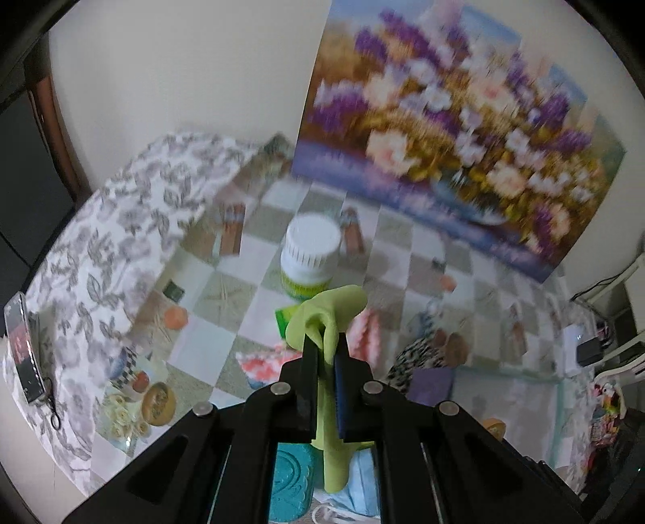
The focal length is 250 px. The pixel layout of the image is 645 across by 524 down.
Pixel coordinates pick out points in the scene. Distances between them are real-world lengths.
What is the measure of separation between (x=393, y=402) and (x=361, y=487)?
0.599ft

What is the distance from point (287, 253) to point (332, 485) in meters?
0.199

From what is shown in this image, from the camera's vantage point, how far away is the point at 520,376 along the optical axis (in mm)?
257

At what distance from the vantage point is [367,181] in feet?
1.272

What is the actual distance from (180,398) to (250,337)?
11.0 cm

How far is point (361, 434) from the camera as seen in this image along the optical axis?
0.197ft

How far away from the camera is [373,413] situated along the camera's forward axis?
66mm

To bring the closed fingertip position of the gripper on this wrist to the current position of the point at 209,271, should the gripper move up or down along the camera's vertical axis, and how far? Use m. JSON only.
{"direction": "up", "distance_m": 0.042}

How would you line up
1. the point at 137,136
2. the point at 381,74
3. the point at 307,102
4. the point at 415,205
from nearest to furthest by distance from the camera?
the point at 381,74 < the point at 307,102 < the point at 415,205 < the point at 137,136

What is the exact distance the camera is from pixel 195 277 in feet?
0.930

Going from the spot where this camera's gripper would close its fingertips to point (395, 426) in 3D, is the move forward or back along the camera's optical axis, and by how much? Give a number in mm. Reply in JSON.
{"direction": "back", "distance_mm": 75}

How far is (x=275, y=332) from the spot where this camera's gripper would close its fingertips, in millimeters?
157

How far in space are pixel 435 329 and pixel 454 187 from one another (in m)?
0.233

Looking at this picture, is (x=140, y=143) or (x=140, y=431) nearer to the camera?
(x=140, y=431)

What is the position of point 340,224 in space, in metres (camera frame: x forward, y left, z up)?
(0.373, -0.029, 0.080)

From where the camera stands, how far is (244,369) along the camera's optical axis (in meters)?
0.236

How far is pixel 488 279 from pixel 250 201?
1.397ft

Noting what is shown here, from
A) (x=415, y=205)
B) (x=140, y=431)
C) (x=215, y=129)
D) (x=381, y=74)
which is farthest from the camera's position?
(x=215, y=129)

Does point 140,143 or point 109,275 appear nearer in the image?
point 109,275

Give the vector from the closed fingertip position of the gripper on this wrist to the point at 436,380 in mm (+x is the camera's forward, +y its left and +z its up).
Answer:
(92, -120, -73)

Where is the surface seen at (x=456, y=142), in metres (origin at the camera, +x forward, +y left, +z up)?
(0.296, -0.208, 0.207)

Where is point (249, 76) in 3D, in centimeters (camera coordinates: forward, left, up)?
(35.5, 14.2, 39.7)

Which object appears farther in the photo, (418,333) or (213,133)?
(213,133)

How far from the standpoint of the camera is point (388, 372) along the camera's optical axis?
0.892ft

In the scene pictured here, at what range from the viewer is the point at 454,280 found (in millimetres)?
353

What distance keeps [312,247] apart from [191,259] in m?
0.174

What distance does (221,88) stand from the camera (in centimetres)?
37.9
